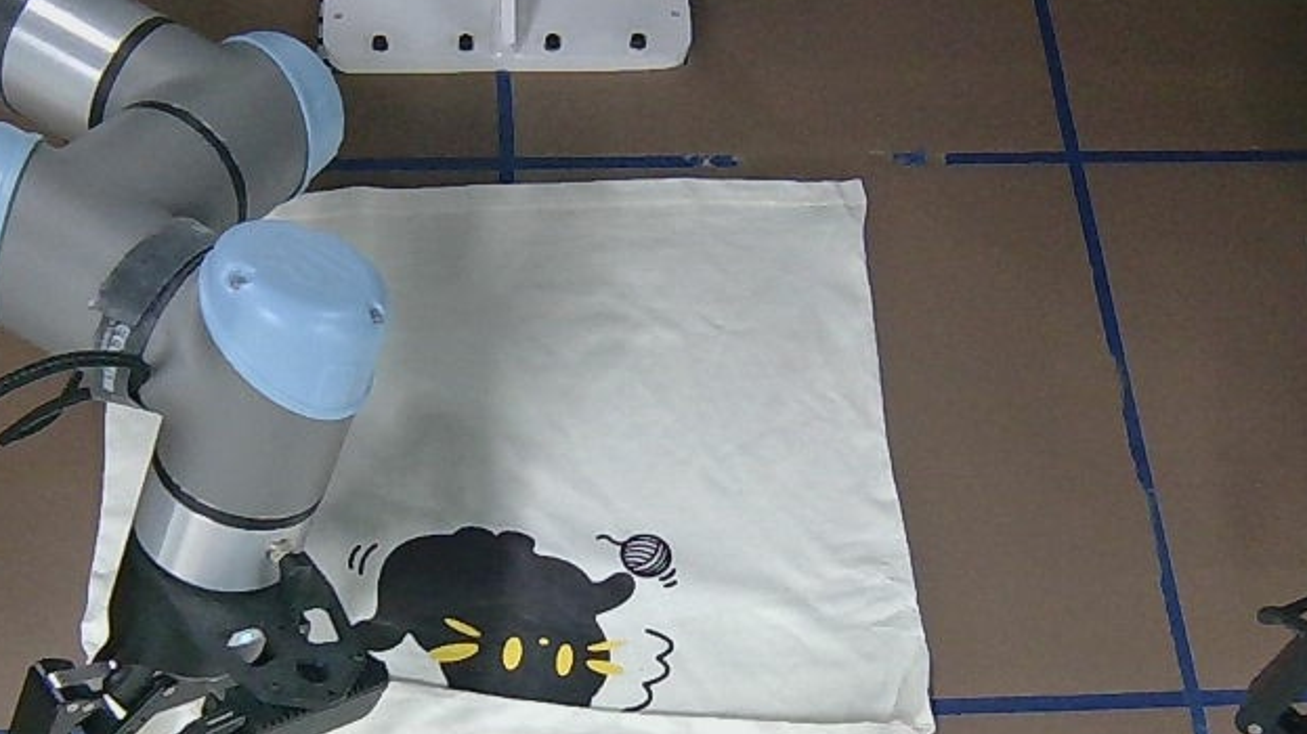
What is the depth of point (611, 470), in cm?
89.8
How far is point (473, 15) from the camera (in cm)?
102.9
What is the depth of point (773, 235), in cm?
97.5
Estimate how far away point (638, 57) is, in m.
1.027
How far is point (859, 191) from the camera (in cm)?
99.9
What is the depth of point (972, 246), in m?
0.985
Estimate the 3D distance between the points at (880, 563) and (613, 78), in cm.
40.4
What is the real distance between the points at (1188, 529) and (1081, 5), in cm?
42.8
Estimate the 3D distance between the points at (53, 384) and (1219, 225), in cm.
79.2
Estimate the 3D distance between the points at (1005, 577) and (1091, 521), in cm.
7.0
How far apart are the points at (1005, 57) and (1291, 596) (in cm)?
44.3
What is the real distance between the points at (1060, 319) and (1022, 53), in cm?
23.2
